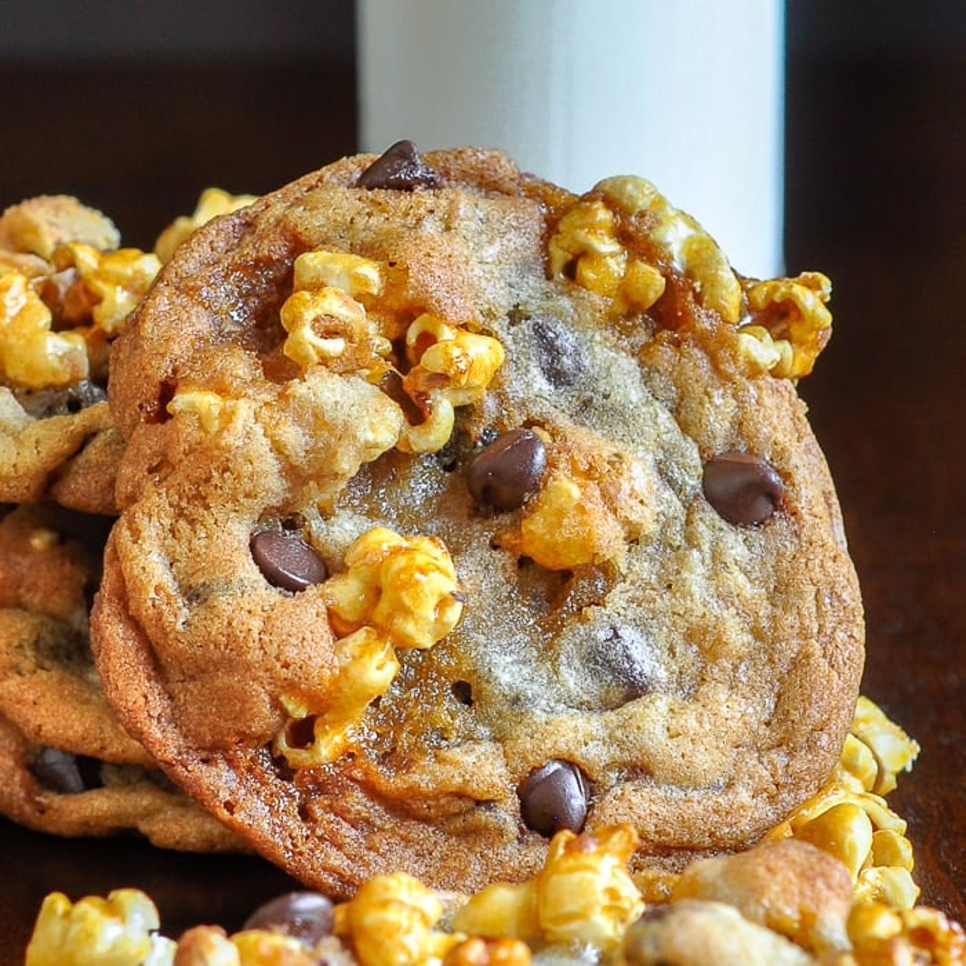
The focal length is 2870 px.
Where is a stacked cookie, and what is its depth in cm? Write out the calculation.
Location: (472, 525)
Edge pixels: (113, 376), (853, 685)
Size in the image = sqrt((853 - 113)**2 + (685 - 376)**2) = 802 px
Physical size ~ 9.6 cm
Distance = focal length * physical size / size in the image = 2870 * 9.6 / 802 = 34.4 cm
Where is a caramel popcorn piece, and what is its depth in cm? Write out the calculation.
Location: (371, 632)
Edge pixels: (297, 765), (427, 538)
Size in the image = sqrt((427 - 297)**2 + (765 - 538)**2) = 262 px
Physical size ~ 3.0 cm
Distance = focal length * physical size / size in the image = 2870 * 3.0 / 262 = 32.9 cm
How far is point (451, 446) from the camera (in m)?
0.352
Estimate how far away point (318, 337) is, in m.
0.340
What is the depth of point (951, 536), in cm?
48.6
